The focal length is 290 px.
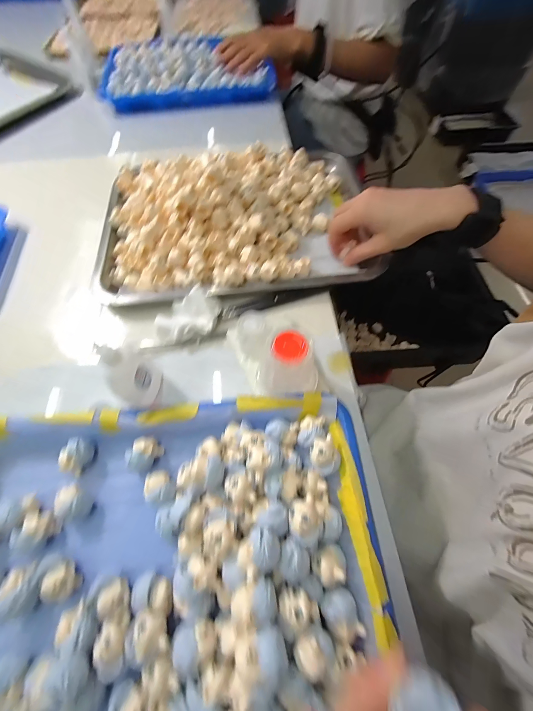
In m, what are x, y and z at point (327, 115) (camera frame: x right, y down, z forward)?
(0.157, -0.620, 0.758)

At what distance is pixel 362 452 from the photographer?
10.40 inches

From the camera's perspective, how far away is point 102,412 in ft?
0.829

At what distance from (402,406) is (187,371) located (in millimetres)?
273

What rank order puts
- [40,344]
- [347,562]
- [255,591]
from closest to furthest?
[255,591]
[347,562]
[40,344]

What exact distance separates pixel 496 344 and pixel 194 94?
0.638 metres

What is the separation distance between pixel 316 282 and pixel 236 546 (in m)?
0.265

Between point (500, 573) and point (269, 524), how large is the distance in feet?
0.490

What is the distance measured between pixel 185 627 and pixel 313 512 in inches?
4.33

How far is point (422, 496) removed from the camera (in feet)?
1.008

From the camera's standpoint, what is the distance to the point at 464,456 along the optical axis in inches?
10.46

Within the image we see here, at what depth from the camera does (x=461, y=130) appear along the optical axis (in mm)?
1705

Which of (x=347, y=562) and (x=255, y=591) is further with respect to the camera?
(x=347, y=562)

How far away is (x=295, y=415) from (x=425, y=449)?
17.2 centimetres

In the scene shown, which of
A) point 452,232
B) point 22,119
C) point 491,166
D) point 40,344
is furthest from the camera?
point 491,166

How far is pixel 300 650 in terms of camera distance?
172 mm

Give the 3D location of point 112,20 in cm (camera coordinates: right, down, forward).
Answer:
(-38.0, -82.6, 72.4)

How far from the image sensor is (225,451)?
250 millimetres

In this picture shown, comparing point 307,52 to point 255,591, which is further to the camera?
point 307,52

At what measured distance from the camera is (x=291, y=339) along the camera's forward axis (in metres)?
0.238

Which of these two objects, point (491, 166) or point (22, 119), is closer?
point (22, 119)

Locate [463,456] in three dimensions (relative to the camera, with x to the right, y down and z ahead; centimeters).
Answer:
(17.9, 9.2, 26.6)

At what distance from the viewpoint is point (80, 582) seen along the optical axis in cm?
21.7
